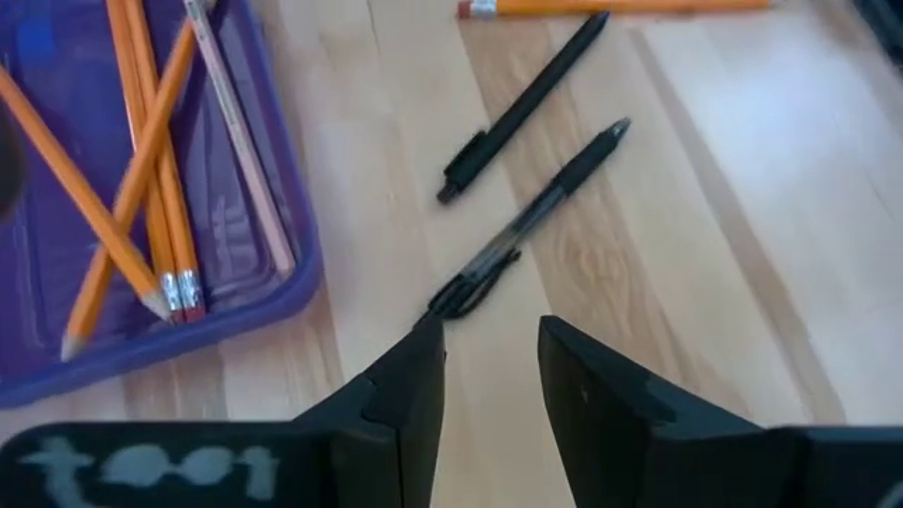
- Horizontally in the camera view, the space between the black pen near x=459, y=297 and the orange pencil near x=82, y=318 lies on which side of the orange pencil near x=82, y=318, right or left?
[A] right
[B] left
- A
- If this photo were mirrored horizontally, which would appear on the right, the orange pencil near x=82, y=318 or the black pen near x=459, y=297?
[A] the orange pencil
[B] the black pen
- A
